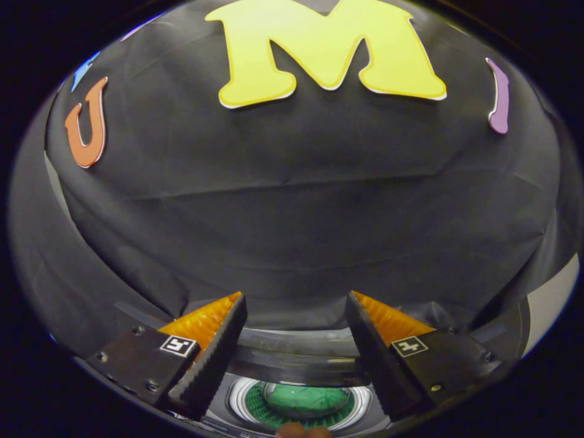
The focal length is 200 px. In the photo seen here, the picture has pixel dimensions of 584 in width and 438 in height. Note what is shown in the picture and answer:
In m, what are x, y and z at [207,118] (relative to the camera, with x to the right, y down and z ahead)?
(-0.165, -0.223, 0.305)

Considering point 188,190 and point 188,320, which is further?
point 188,190

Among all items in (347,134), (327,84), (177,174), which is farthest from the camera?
(177,174)

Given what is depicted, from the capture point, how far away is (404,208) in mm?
386

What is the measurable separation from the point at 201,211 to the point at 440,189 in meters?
0.57

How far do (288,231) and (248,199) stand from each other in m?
0.13

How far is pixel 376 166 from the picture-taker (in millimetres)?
335

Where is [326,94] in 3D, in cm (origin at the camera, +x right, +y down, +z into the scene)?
(5.5, -24.4, 26.4)

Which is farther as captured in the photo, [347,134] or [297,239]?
[297,239]

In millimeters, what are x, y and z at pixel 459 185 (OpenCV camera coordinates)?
(388, -93, 322)

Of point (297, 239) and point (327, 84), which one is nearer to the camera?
point (327, 84)

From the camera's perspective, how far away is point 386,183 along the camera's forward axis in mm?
357

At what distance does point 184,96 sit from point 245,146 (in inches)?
7.95

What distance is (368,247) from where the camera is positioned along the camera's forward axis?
1.492 ft

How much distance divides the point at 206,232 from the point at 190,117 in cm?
32.9

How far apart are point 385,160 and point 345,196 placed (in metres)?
0.12

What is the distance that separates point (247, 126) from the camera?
0.31 m

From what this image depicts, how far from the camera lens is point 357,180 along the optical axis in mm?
359

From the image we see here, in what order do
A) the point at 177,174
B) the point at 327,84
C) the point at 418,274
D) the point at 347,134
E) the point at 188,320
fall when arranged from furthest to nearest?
the point at 418,274
the point at 177,174
the point at 347,134
the point at 327,84
the point at 188,320

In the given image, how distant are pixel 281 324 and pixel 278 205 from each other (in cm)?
52.8

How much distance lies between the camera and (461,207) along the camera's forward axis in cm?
34.8

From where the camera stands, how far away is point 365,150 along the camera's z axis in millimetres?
319

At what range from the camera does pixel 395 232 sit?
42.2 cm
